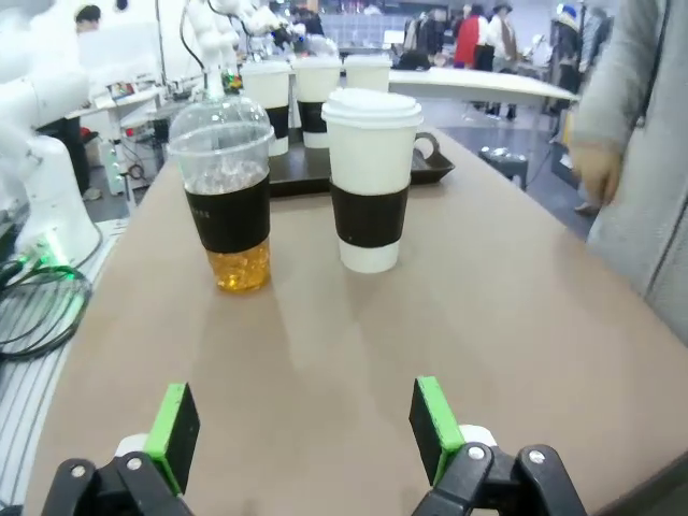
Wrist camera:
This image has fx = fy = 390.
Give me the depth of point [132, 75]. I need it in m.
1.871 metres
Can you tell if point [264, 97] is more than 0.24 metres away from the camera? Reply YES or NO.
YES
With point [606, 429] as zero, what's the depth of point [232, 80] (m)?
2.022 metres
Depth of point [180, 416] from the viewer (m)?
0.116 metres
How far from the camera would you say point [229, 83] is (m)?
2.199 metres
